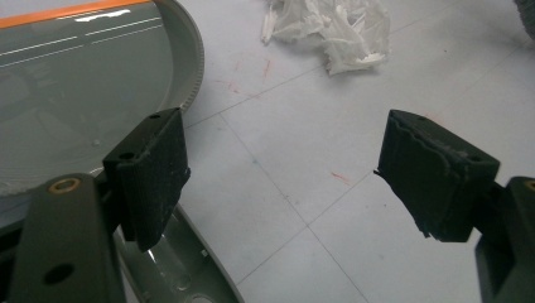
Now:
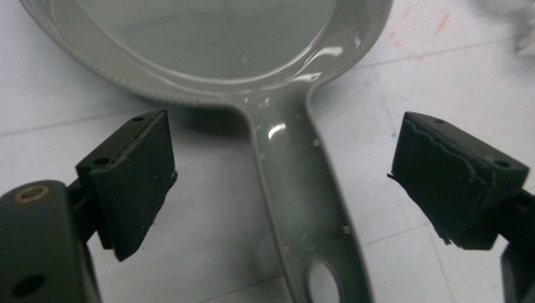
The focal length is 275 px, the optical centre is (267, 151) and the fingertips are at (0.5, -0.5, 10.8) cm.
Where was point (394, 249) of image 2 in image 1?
[286, 259]
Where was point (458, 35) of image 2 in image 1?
[282, 73]
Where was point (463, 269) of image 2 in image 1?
[352, 252]
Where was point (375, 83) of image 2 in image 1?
[226, 126]
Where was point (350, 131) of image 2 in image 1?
[214, 171]
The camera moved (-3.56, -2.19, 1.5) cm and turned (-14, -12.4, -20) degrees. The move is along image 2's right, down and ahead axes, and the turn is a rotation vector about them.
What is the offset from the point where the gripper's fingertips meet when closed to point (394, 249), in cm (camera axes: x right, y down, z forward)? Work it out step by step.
Match in image 1: (286, 259)
Lens distortion: small
With the camera's turn undone = (286, 259) rotated by (14, 12.4, 20) degrees = (318, 200)
Shift in x = 318 - 394 = -76 px
Pixels from centre = 318 - 267 = 51 px
Depth = (focal length * move right - pixels from centre * move ahead) / shift = (275 * (-3.56) - 51 * 1.5) / (-76) = (-979 - 76.5) / (-76) = -1055.5 / (-76) = 13.9 cm
Right of the camera = (x - centre x) * depth / focal length = (394 - 267) * 13.9 / 275 = 6.4 cm
Down from the camera = (y - centre y) * depth / focal length = (249 - 151) * 13.9 / 275 = 5.0 cm
Offset = (right, down, depth) - fingertips = (6.4, 5.0, 13.9) - (0.5, -0.5, 10.8) = (5.9, 5.5, 3.1) cm
Would the fingertips close on that exact spot? no
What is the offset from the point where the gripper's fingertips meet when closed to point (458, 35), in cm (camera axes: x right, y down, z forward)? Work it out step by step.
Match in image 1: (282, 73)
Lens distortion: small
With the camera's turn undone = (282, 73) rotated by (14, 12.4, 20) degrees = (391, 12)
Shift in x = 391 - 458 = -67 px
Pixels from centre = 391 - 267 = 124 px
Depth = (focal length * move right - pixels from centre * move ahead) / shift = (275 * (-3.56) - 124 * 1.5) / (-67) = (-979 - 186) / (-67) = -1165 / (-67) = 17.4 cm
Right of the camera ~ 12.3 cm
Down from the camera ~ -7.4 cm
Offset = (right, down, depth) - fingertips = (12.3, -7.4, 17.4) - (0.5, -0.5, 10.8) = (11.8, -6.9, 6.6) cm
Would the fingertips close on that exact spot? no
